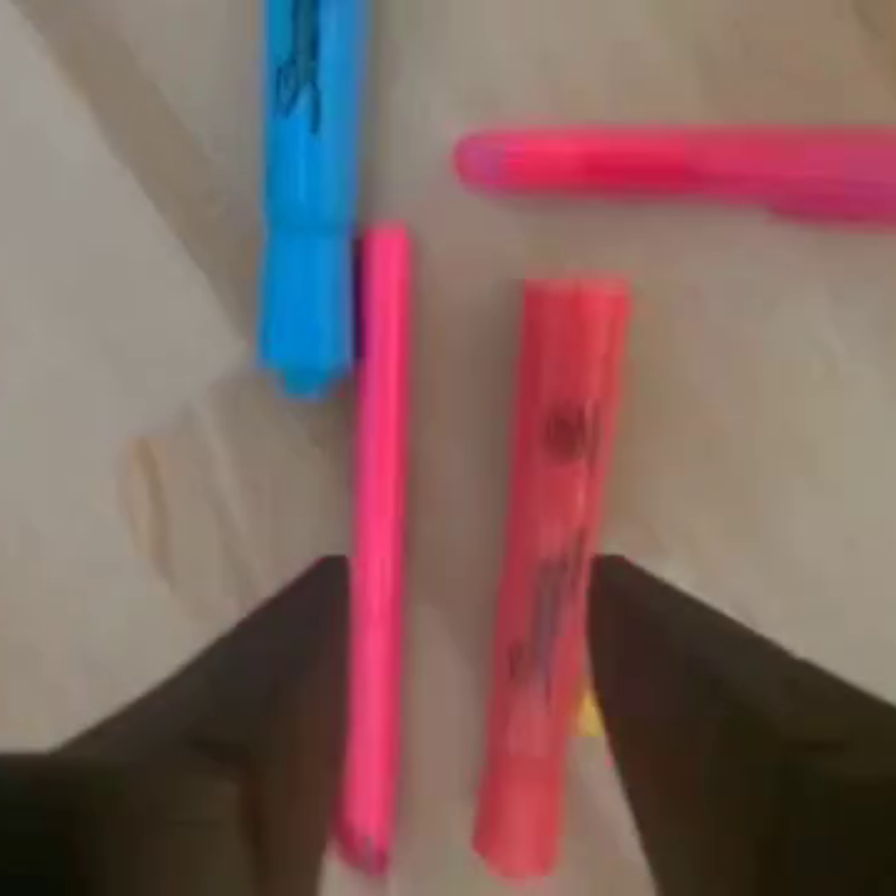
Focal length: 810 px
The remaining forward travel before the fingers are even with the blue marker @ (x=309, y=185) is 49 millimetres.
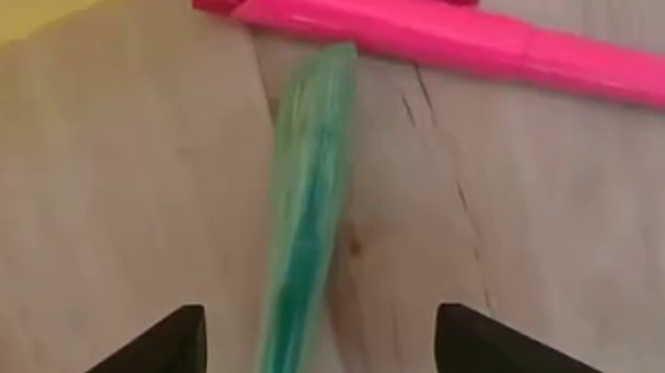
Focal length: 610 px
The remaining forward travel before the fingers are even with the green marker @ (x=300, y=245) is 15 millimetres.
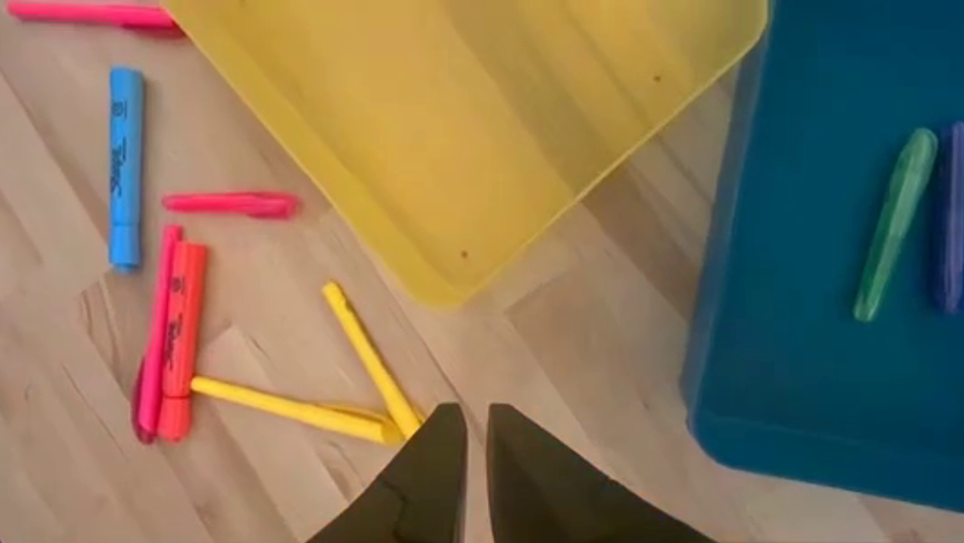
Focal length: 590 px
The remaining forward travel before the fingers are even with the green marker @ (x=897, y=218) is 171 millimetres.
